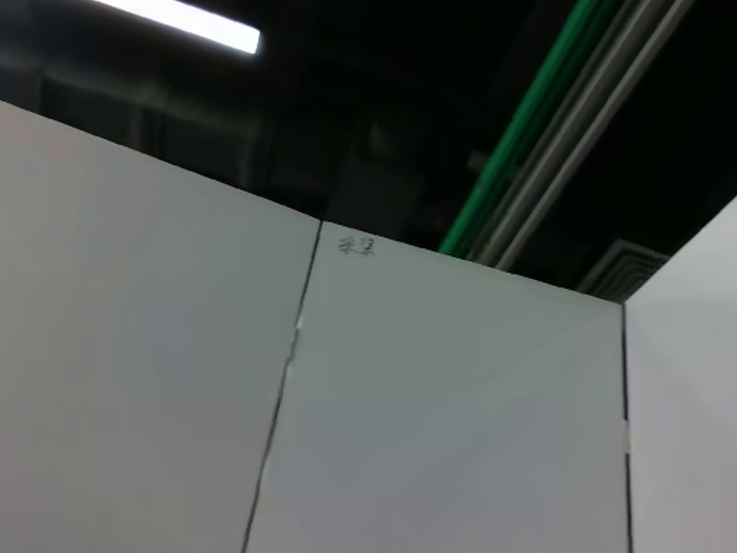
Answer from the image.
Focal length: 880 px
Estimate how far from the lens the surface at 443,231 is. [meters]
Looks like 2.620 meters.
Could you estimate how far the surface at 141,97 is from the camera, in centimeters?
It's 239.4 centimeters away.
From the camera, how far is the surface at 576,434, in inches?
The depth is 37.7 inches.
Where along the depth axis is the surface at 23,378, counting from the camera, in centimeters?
Roughly 84.2 centimeters.
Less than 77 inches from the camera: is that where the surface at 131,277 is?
yes
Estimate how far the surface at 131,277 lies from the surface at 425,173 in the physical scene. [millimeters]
Around 1581 millimeters.
